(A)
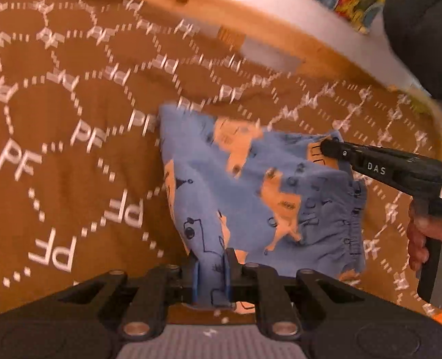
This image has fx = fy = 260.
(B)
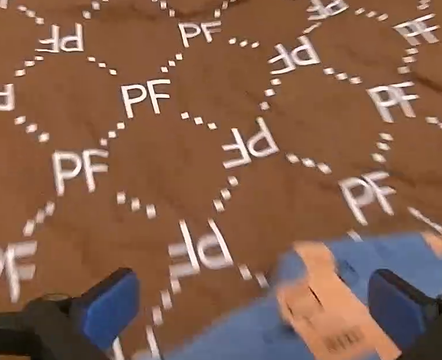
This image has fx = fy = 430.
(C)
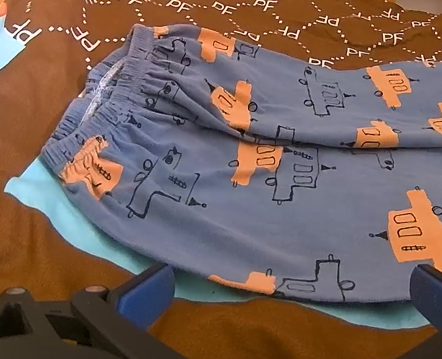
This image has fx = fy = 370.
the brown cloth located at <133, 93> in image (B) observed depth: 255 mm
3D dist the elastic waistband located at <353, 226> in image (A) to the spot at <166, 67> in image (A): 283 mm
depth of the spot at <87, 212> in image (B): 203 mm
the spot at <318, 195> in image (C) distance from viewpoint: 262 mm
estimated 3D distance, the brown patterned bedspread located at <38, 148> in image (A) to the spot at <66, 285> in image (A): 104 mm
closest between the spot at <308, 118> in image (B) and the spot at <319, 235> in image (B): the spot at <319, 235> in image (B)
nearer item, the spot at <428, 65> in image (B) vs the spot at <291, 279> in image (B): the spot at <291, 279> in image (B)
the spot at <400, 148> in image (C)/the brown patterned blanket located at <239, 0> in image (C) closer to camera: the spot at <400, 148> in image (C)
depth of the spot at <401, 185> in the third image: 263 mm
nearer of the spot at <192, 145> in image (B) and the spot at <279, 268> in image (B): the spot at <279, 268> in image (B)
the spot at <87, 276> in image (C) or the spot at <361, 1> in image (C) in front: the spot at <87, 276> in image (C)
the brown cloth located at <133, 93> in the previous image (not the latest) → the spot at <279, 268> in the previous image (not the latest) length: 137 mm
